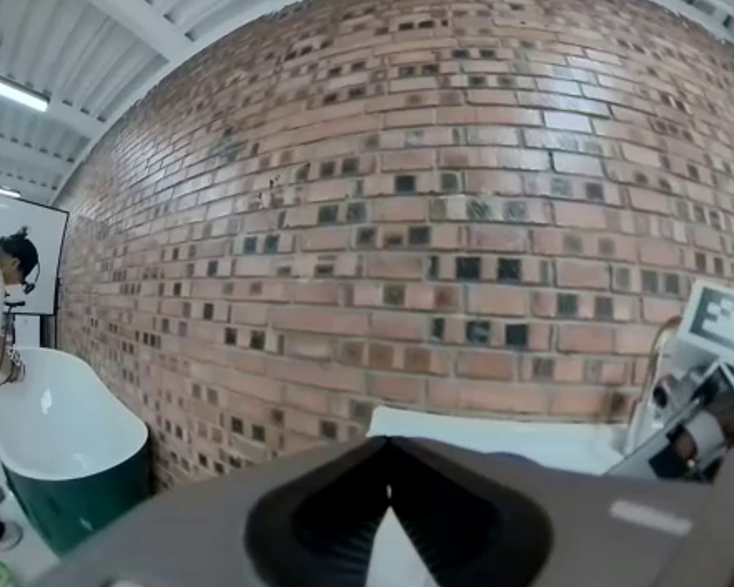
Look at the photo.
Where in the image do you see a brick wall, and how far from the camera (in inches)?
Answer:
x=466, y=225, 18.0 inches
Give me the depth of point x=287, y=207. Reply in plain English.
Answer:
The depth of point x=287, y=207 is 23.2 inches.
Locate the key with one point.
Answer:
I can't tell, because I don't see any key.
